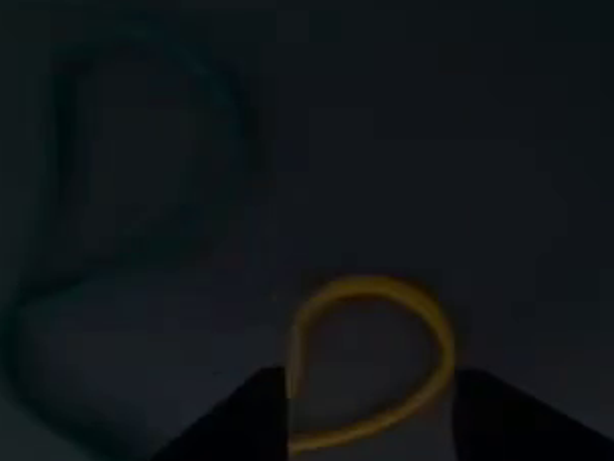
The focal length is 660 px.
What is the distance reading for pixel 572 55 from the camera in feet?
0.257

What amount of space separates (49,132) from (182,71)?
2.4cm

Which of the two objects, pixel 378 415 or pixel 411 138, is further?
pixel 378 415

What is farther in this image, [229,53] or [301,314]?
[301,314]

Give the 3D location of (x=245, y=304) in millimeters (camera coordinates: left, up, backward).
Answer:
(11, -13, -112)

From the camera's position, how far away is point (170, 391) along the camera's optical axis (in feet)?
0.427

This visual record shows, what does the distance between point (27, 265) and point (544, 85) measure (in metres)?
0.088

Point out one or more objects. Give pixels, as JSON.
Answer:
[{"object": "teal band", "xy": [126, 217]}, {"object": "orange-yellow band", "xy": [362, 366]}]

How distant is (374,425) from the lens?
0.126 metres

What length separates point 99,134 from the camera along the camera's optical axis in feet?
0.313

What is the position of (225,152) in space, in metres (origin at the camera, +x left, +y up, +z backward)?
(0.012, 0.011, -0.094)

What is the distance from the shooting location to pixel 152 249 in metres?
0.108

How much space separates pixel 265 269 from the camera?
0.349ft

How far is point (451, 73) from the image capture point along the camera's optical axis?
3.23 inches

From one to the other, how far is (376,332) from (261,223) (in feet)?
0.093

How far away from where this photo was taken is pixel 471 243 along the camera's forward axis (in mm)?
97
